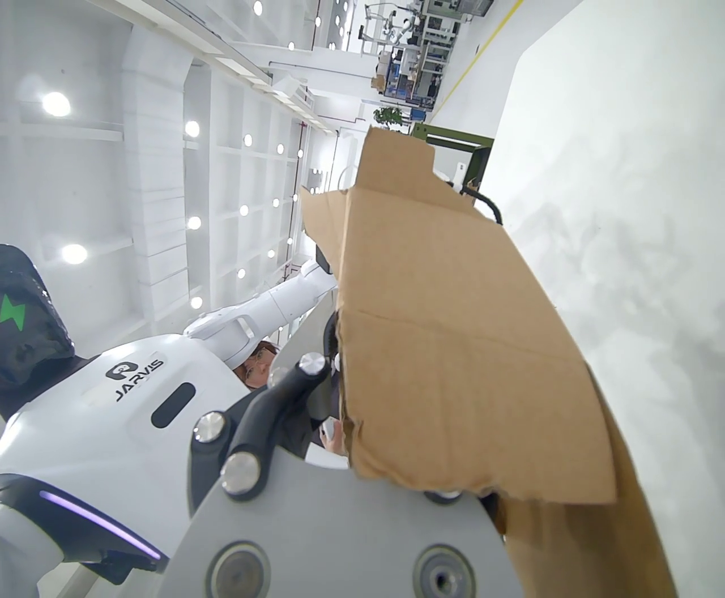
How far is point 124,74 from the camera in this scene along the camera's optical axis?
3246mm

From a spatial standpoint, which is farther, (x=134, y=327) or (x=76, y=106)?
(x=134, y=327)

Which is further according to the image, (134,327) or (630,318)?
(134,327)

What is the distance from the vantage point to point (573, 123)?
0.33 meters

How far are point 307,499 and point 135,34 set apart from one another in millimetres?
5390

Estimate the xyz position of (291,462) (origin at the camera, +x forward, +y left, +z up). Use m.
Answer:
(0.062, 0.015, -0.041)

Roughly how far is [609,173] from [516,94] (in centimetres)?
36.7

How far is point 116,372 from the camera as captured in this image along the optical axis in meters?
0.32

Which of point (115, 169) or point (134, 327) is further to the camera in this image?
point (134, 327)

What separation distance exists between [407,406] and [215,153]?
603.7cm

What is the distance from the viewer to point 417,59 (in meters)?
4.48

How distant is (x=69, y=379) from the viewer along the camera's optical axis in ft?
1.03

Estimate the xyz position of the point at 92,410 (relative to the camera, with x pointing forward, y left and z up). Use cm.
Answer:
(27.9, 29.3, -13.7)

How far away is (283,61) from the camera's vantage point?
17.399 feet

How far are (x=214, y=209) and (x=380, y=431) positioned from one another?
5983mm

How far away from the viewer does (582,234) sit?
0.29m

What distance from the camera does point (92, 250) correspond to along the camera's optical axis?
3502 millimetres
